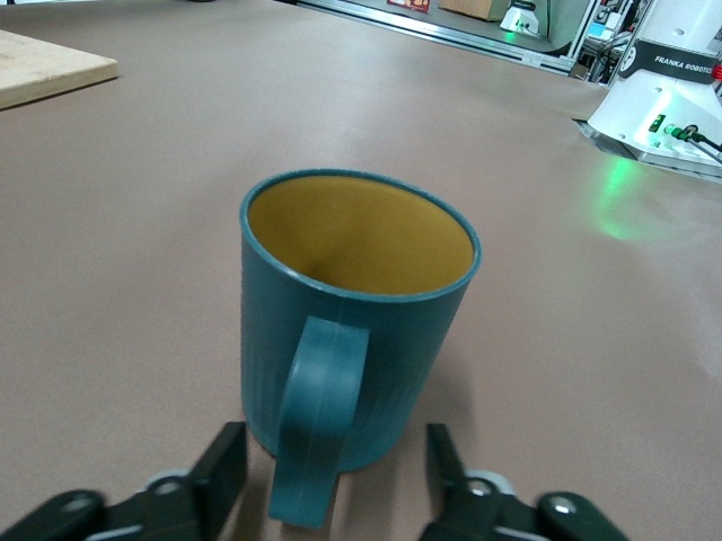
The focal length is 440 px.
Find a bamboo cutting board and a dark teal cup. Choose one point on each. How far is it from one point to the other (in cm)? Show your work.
Bamboo cutting board: at (44, 67), depth ≈ 42.7 cm
Dark teal cup: at (354, 327), depth ≈ 11.8 cm
Difference across the image ≈ 38.1 cm
Depth difference = 42.7 - 11.8 = 30.9 cm
Straight-line distance = sqrt(difference across the image^2 + depth difference^2) = sqrt(38.1^2 + 30.9^2) = 49.1 cm
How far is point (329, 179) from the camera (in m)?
0.17
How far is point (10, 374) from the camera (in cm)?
17.6
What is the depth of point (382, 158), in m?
0.45
